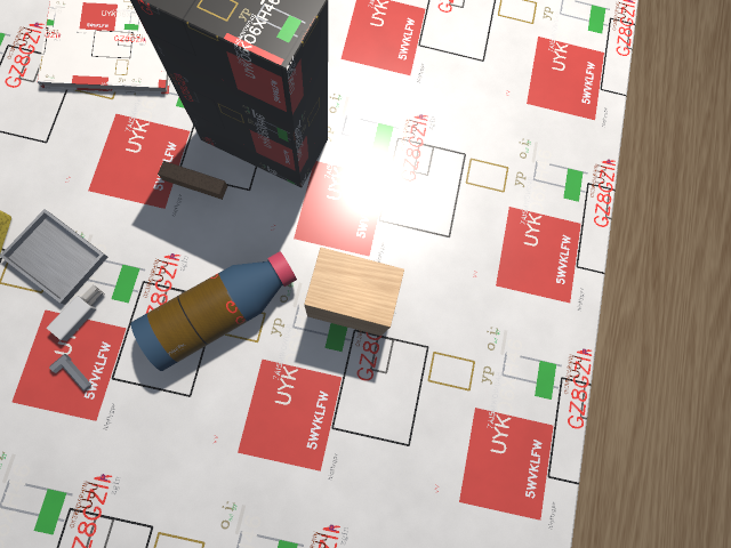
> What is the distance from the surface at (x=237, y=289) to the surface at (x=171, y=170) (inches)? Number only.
6
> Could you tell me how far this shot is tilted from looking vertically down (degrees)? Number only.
13
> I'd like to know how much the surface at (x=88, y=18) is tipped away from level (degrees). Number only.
0
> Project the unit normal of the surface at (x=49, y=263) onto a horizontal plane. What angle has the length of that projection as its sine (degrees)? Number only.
0
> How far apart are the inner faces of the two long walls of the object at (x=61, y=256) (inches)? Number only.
2
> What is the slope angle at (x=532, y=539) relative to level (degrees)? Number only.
0
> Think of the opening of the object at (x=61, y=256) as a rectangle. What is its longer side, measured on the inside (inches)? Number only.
3
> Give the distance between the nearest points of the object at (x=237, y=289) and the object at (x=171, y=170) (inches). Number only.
3
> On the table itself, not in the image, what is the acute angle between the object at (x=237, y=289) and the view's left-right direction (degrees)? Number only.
32
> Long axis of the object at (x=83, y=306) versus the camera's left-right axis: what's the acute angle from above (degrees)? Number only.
52
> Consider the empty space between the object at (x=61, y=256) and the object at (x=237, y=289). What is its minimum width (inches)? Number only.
3
